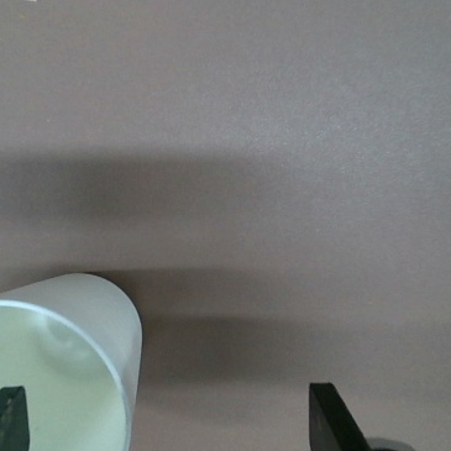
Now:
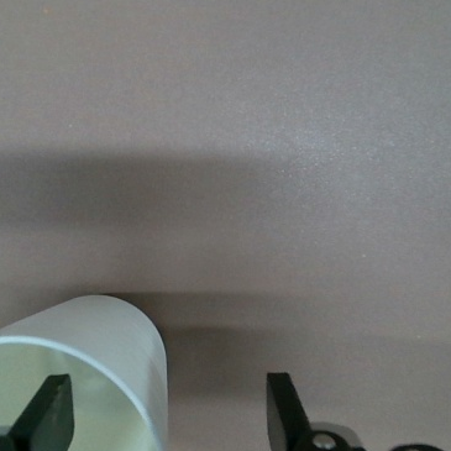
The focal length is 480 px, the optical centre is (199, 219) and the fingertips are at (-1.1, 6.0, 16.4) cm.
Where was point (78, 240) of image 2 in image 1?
[62, 226]
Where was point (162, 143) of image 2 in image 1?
[139, 138]
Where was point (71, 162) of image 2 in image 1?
[51, 154]
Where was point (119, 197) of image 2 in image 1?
[98, 186]
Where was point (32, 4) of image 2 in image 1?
[9, 11]
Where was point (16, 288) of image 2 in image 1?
[6, 270]
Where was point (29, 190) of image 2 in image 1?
[14, 181]
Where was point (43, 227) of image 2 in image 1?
[29, 215]
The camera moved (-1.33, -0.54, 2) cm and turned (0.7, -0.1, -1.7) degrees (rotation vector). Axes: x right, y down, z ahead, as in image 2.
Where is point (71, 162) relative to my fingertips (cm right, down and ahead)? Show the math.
Same point in image 1: (51, 154)
Lens distortion: small
With the camera's turn undone = (51, 154) rotated by (-0.7, 0.1, 1.7) degrees = (54, 156)
Parallax in x = 54 - 71 = -17 px
Pixels from centre = 54 - 199 = -145 px
Depth = (focal length * move right - pixels from centre * move ahead) / parallax = (480 * (-1.33) - (-145) * 2) / (-17) = (-638.4 - (-290)) / (-17) = -348.4 / (-17) = 20.5 cm
Right of the camera = (x - centre x) * depth / focal length = (71 - 199) * 20.5 / 480 = -5.5 cm
Down from the camera = (y - centre y) * depth / focal length = (162 - 219) * 20.5 / 480 = -2.4 cm
From the fingertips = (right, down, depth) - fingertips = (-5.5, -2.4, 20.5) - (-1.1, 6.0, 16.4) = (-4.4, -8.4, 4.1) cm
Is that point where the fingertips would close? no
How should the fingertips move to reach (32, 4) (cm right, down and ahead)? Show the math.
Same point in image 1: (9, 11)
Lens distortion: small
With the camera's turn undone = (9, 11) rotated by (-0.7, 0.1, 1.7) degrees = (17, 13)
Parallax in x = 17 - 32 = -15 px
Pixels from centre = 17 - 199 = -182 px
Depth = (focal length * move right - pixels from centre * move ahead) / parallax = (480 * (-1.33) - (-182) * 2) / (-15) = (-638.4 - (-364)) / (-15) = -274.4 / (-15) = 18.3 cm
Right of the camera = (x - centre x) * depth / focal length = (32 - 199) * 18.3 / 480 = -6.4 cm
Down from the camera = (y - centre y) * depth / focal length = (4 - 219) * 18.3 / 480 = -8.2 cm
From the fingertips = (right, down, depth) - fingertips = (-6.4, -8.2, 18.3) - (-1.1, 6.0, 16.4) = (-5.3, -14.2, 1.9) cm
Is that point where the fingertips would close? no
